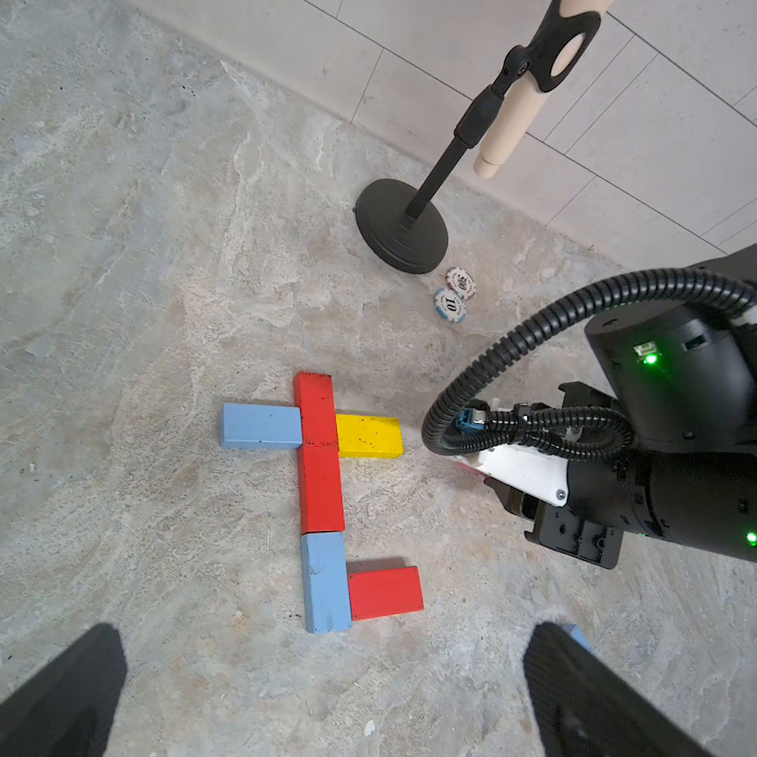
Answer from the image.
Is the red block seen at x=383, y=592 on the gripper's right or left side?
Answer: right
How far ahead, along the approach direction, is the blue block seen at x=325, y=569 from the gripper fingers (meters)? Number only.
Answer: 0.149
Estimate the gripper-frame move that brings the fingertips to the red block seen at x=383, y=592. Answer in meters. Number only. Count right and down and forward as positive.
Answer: 0.041, 0.169, 0.150
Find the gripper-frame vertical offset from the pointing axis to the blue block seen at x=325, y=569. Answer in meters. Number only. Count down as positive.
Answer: 0.146
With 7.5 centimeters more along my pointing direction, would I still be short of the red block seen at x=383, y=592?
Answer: Yes.
